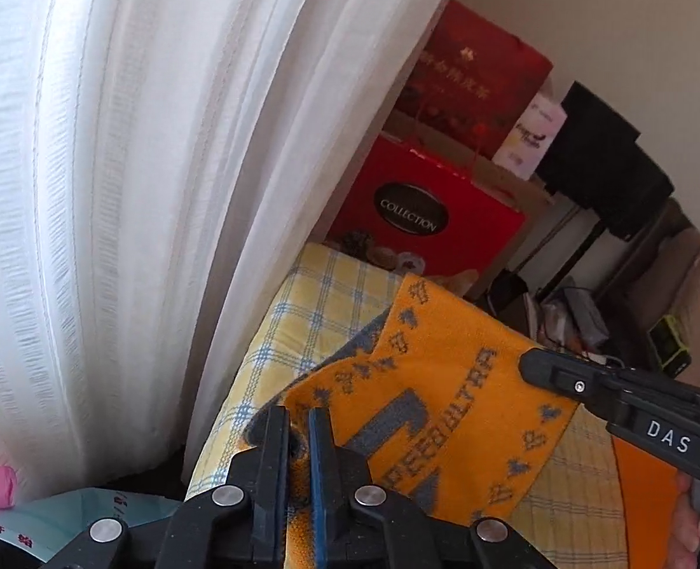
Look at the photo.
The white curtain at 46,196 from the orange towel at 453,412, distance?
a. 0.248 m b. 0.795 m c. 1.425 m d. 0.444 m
a.
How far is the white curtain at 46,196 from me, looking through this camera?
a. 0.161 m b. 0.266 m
a.
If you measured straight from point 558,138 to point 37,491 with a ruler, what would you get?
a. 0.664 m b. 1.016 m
b.
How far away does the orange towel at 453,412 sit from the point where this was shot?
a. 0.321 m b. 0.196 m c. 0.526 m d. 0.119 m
b.
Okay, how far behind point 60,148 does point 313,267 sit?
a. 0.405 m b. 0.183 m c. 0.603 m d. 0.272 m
b.
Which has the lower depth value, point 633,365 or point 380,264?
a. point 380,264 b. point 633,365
a.
